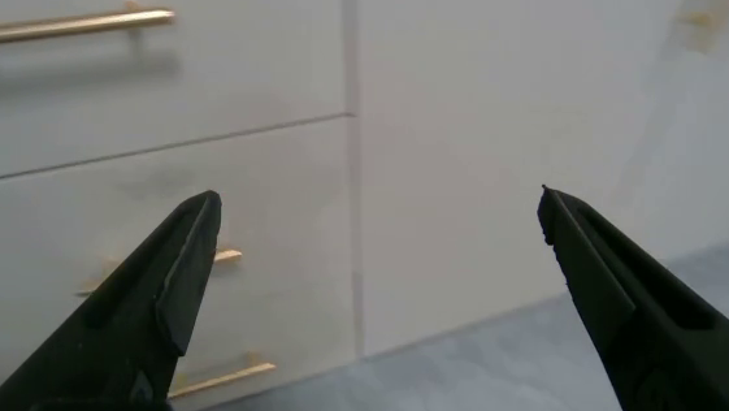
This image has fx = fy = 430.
The range offset of the spot at (387, 233) beyond the spot at (482, 9) is 14.6 centimetres.
